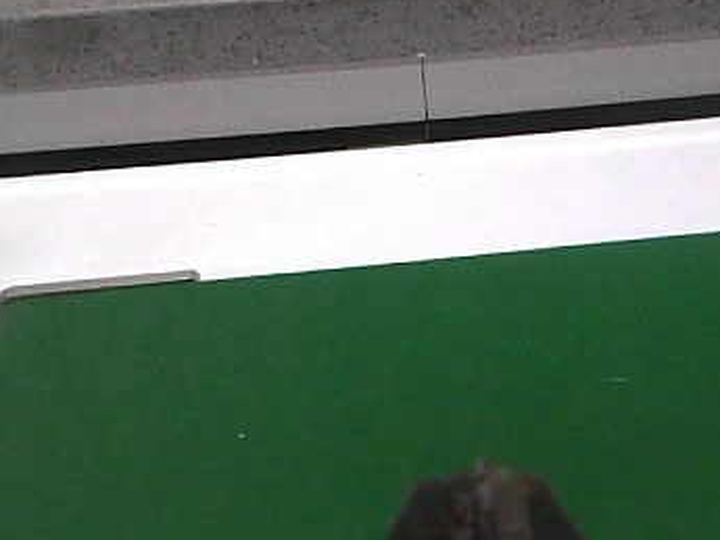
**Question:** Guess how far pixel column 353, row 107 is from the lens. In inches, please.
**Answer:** roughly 22.2 inches

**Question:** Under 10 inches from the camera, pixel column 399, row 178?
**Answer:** no

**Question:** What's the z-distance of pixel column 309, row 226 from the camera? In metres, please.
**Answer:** roughly 0.532 metres

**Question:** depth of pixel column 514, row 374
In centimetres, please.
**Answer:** roughly 35.7 centimetres

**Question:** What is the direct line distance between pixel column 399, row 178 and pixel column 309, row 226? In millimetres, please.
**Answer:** roughly 57 millimetres

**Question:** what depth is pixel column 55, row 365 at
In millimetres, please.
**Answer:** roughly 388 millimetres

